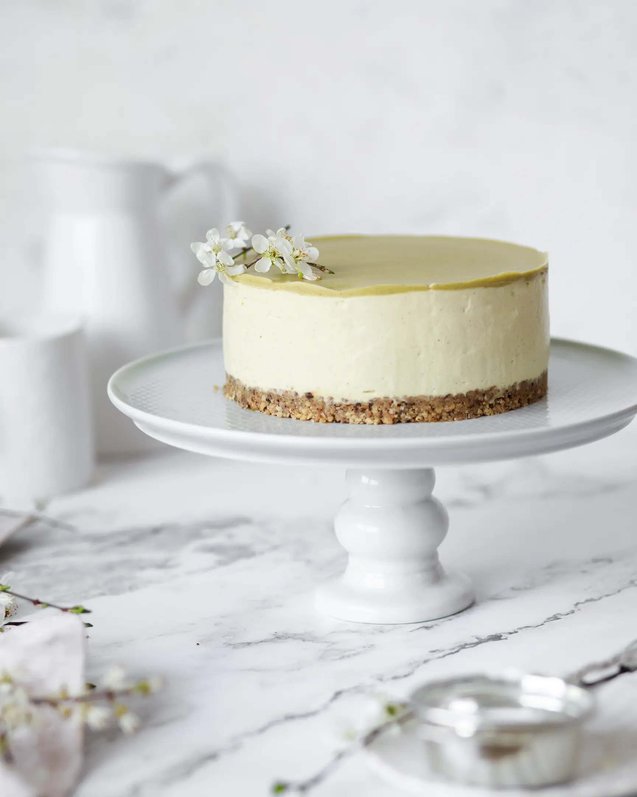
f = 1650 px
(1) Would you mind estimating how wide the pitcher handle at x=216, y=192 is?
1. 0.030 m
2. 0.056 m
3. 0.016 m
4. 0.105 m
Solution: 2. 0.056 m
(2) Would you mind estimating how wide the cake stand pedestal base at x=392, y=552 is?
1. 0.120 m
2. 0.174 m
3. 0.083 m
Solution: 3. 0.083 m
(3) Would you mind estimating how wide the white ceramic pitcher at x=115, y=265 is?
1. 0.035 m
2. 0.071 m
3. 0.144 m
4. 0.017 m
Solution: 3. 0.144 m
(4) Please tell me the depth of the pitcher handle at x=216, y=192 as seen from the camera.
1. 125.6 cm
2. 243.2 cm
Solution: 1. 125.6 cm
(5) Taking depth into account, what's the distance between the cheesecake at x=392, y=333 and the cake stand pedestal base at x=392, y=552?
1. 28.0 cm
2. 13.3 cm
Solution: 2. 13.3 cm
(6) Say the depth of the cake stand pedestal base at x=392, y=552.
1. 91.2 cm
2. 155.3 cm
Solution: 1. 91.2 cm
